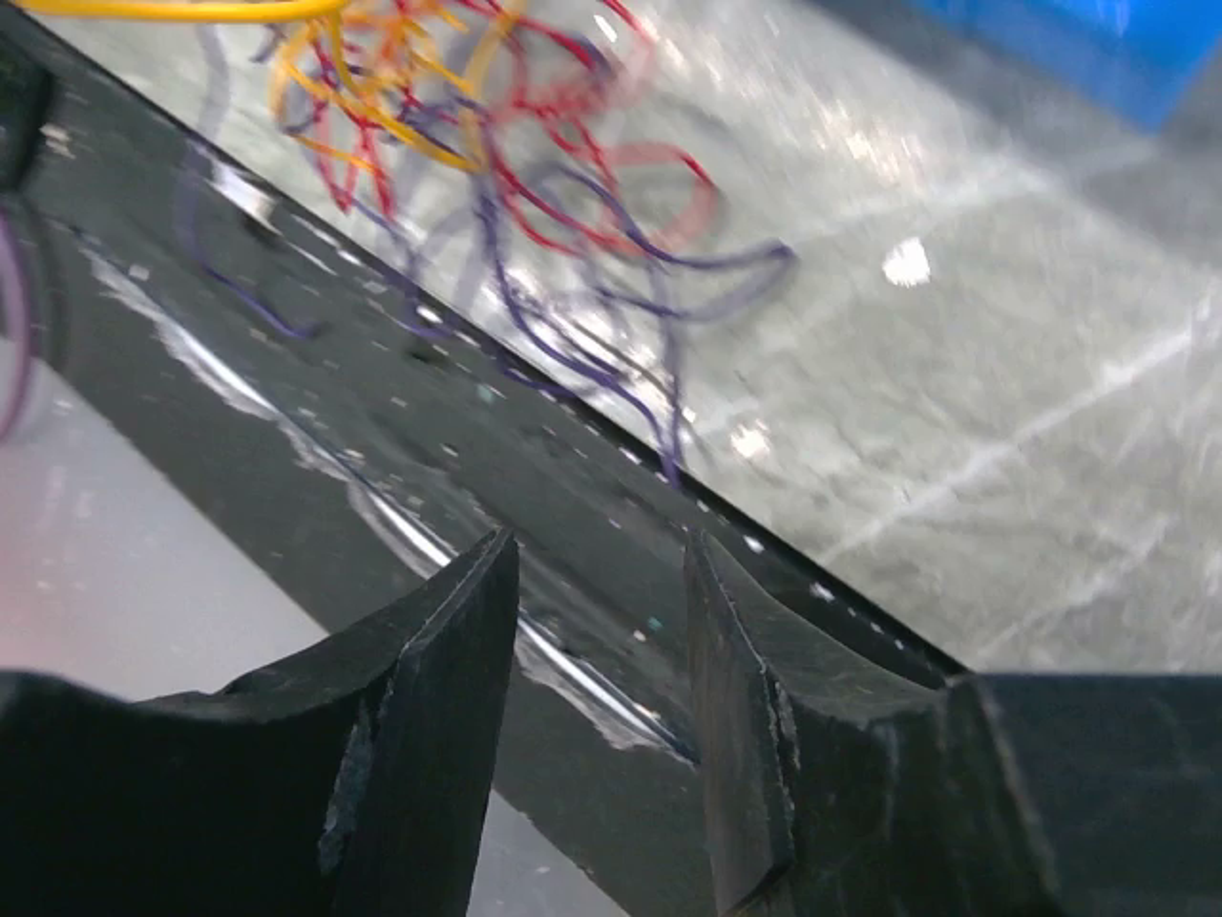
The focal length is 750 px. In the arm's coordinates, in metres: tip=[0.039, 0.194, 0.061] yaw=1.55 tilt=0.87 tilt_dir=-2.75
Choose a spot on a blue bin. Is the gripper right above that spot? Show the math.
Blue bin: pixel (1131, 52)
Where the gripper would land: (702, 504)
Error right in the image ≈ 0.085 m
Error up in the image ≈ 0.083 m
Image right, in the arm's axes = (cos(yaw), sin(yaw)) = (cos(1.55), sin(1.55)) = (0.021, 1.000)
Image up, in the arm's axes = (-sin(yaw), cos(yaw)) = (-1.000, 0.021)
Move = error right × image right + error up × image up = 0.085 × (0.021, 1.000) + 0.083 × (-1.000, 0.021) = (-0.081, 0.087) m
New position = tip + move = (0.039, 0.194) + (-0.081, 0.087) = (-0.042, 0.281) m
Distance to move = √((-0.081)² + 0.087²) = 0.119 m
Lined up (within 0.02 m)? 0.119 ≥ 0.02, so no
